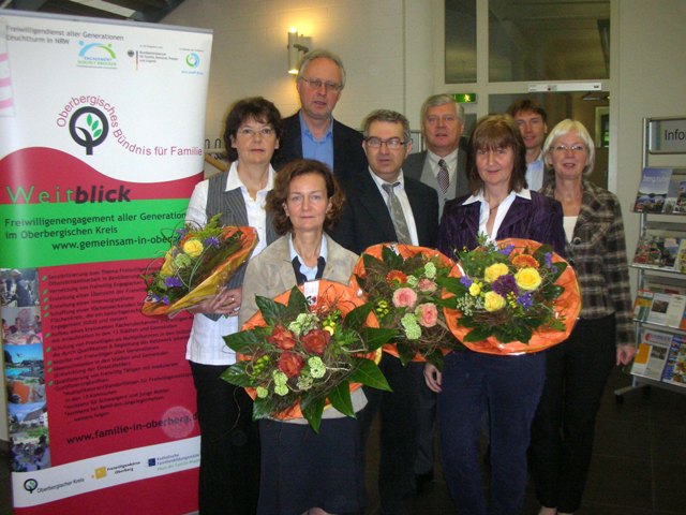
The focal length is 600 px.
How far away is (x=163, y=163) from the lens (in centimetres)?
267

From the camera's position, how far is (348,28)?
688 centimetres

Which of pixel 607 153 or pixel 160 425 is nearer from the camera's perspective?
pixel 160 425

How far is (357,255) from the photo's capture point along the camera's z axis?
2.34 meters

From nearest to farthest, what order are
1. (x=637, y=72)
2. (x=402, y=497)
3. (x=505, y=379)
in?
(x=505, y=379) < (x=402, y=497) < (x=637, y=72)

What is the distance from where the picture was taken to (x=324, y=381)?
178cm

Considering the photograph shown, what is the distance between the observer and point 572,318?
6.70 ft

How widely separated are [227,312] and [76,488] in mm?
1083

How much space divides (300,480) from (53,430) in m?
1.15

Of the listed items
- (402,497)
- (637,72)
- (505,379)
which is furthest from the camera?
(637,72)

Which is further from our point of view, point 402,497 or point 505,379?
point 402,497

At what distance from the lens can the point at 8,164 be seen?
2.37 metres

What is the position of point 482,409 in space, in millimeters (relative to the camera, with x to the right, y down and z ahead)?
(559, 606, 2408)

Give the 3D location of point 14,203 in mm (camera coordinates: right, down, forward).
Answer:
(-1300, -214, 2387)

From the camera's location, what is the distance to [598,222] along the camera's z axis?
2.62 metres

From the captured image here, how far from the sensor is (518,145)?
2.43m

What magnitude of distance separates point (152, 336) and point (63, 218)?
63 cm

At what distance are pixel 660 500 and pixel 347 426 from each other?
2.08 m

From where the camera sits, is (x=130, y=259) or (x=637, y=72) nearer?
(x=130, y=259)

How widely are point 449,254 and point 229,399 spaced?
3.56ft

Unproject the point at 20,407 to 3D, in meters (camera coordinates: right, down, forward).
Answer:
(-1.31, 0.61, 2.46)

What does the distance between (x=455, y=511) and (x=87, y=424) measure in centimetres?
182

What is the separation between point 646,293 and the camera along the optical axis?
16.2 feet
